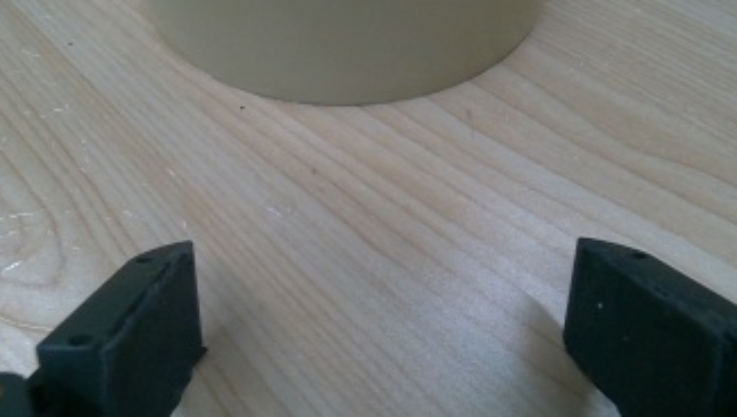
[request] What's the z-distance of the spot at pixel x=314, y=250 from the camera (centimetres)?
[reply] 11.2 cm
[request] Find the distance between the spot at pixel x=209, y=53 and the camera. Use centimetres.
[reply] 13.1 cm
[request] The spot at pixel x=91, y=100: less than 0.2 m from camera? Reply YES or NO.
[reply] YES
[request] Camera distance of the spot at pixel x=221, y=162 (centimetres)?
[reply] 12.4 cm
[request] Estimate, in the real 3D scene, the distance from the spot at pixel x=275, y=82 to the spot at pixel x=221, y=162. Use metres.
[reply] 0.026 m
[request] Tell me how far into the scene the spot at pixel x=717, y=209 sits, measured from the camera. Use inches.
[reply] 4.9 in
